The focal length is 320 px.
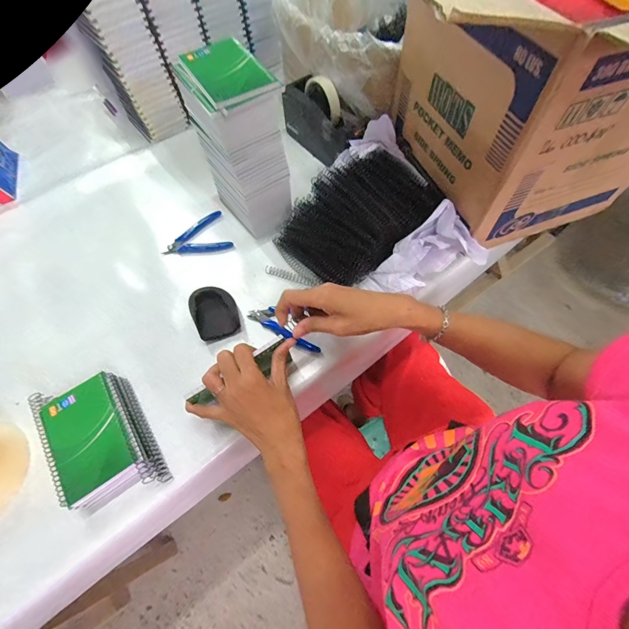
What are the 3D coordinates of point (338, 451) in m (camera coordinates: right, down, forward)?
(0.045, 0.253, 0.590)

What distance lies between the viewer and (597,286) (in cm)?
128.5

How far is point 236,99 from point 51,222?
44.6 centimetres

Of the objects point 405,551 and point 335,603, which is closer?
point 405,551

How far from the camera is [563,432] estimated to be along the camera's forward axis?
248 mm

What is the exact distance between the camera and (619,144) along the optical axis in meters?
0.408

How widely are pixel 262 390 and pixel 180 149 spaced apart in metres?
0.562

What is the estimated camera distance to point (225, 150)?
408mm

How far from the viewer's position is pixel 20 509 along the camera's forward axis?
37.5 cm

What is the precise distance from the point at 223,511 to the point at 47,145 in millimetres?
1100

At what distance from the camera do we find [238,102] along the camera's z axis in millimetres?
367

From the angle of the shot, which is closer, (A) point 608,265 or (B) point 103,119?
(B) point 103,119

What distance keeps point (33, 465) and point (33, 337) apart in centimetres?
19.2

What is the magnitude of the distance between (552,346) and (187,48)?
78.3cm

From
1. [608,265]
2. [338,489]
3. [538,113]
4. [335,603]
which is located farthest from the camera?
[608,265]

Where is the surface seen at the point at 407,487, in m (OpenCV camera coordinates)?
(0.114, 0.211, 0.392)

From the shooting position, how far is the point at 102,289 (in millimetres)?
523

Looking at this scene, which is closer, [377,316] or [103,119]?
[377,316]

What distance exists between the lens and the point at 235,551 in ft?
3.241

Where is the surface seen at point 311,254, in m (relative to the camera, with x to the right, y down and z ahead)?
(-0.006, -0.096, 0.511)

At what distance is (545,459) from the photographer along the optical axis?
0.232m

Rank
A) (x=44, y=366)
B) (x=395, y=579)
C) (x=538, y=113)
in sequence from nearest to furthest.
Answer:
(x=395, y=579) → (x=538, y=113) → (x=44, y=366)

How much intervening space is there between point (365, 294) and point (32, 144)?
0.808 metres
